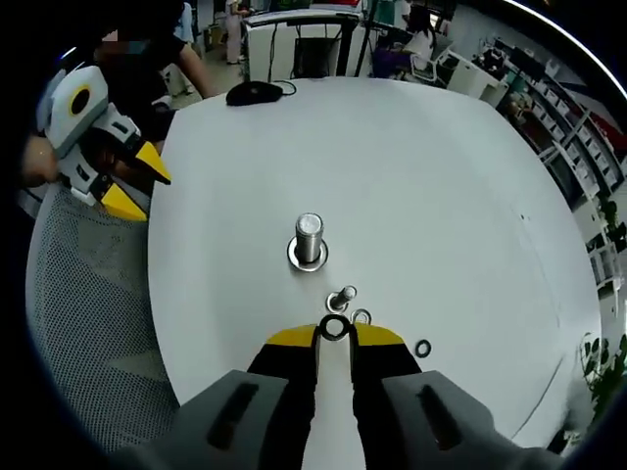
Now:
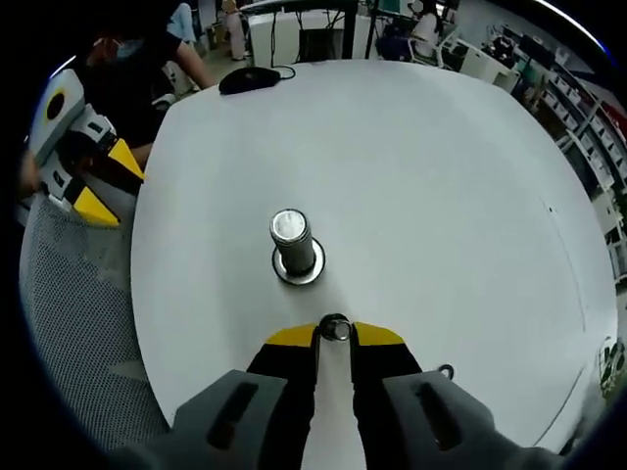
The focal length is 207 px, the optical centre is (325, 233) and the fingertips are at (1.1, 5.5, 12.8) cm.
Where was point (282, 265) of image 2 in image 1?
[294, 255]
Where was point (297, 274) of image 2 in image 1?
[306, 263]
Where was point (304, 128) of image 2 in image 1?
[306, 144]
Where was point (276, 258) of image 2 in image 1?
[290, 248]
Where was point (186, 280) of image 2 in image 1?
[205, 270]
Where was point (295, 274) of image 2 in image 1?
[305, 262]
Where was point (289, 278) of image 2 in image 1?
[299, 266]
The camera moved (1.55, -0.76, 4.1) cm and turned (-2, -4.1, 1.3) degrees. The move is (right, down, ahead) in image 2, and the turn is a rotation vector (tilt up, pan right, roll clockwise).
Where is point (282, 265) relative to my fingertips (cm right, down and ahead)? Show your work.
Same point in image 1: (294, 255)
Lens distortion: small
Without the rotation = (294, 255) rotated by (2, 4.1, -1.3) degrees = (310, 248)
Shift in x = 310 − 282 = 28 px
Pixels from centre = 310 − 325 = -15 px
Depth = (focal length × move right − pixels from centre × move ahead) / shift = (207 × 1.55 − (-15) × 4.1) / 28 = (320.85 − (-61.5)) / 28 = 382.35 / 28 = 13.7 cm
Right of the camera = (x − centre x) × depth / focal length = (282 − 325) × 13.7 / 207 = -2.8 cm
Down from the camera = (y − centre y) × depth / focal length = (265 − 233) × 13.7 / 207 = 2.1 cm
Offset = (right, down, depth) − fingertips = (-2.8, 2.1, 13.7) − (1.1, 5.5, 12.8) = (-3.9, -3.4, 0.9) cm
Is that point where the fingertips would close? no
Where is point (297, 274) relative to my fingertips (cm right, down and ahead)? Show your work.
Same point in image 1: (306, 263)
Lens distortion: small
Without the rotation = (306, 263) rotated by (2, 4.1, -1.3) degrees = (322, 256)
Shift in x = 322 − 297 = 25 px
Pixels from centre = 322 − 325 = -3 px
Depth = (focal length × move right − pixels from centre × move ahead) / shift = (207 × 1.55 − (-3) × 4.1) / 25 = (320.85 − (-12.3)) / 25 = 333.15 / 25 = 13.3 cm
Right of the camera = (x − centre x) × depth / focal length = (297 − 325) × 13.3 / 207 = -1.8 cm
Down from the camera = (y − centre y) × depth / focal length = (274 − 233) × 13.3 / 207 = 2.6 cm
Offset = (right, down, depth) − fingertips = (-1.8, 2.6, 13.3) − (1.1, 5.5, 12.8) = (-2.9, -2.9, 0.5) cm
Is that point where the fingertips would close? no
